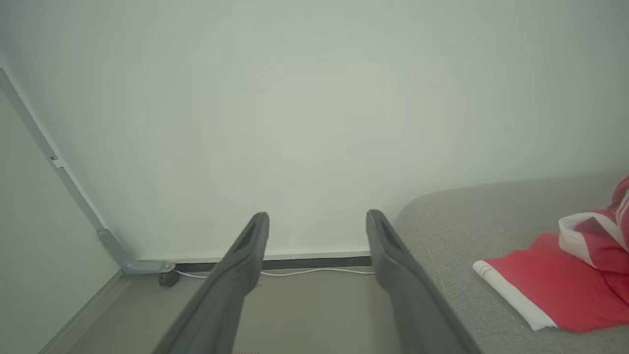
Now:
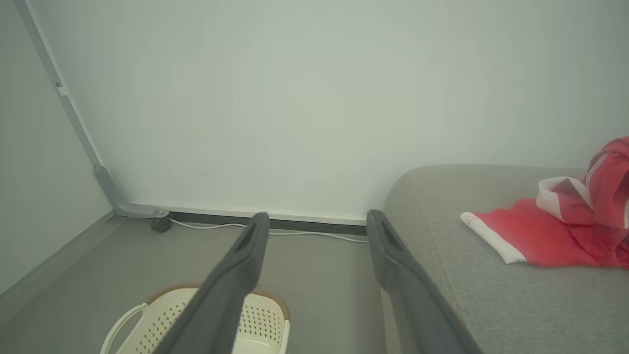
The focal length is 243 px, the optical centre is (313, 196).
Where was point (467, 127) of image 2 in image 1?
[467, 142]
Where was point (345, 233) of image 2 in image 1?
[357, 266]
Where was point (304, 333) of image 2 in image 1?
out of view
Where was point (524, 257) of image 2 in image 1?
[552, 322]
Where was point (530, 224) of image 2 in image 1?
[556, 273]
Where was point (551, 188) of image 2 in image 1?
[574, 226]
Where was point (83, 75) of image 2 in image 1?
[76, 145]
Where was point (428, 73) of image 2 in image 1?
[415, 95]
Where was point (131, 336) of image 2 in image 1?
out of view
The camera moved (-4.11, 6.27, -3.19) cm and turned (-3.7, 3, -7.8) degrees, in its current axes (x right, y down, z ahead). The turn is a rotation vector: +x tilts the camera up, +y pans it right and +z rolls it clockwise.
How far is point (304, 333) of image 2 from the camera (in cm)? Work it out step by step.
Same point in image 1: out of view, so can't triangulate
Depth by eye ≈ 57.7 cm
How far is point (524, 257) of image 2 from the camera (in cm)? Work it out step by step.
Same point in image 1: (552, 322)
Lens distortion: too large to triangulate
Depth by eye ≈ 26.3 cm
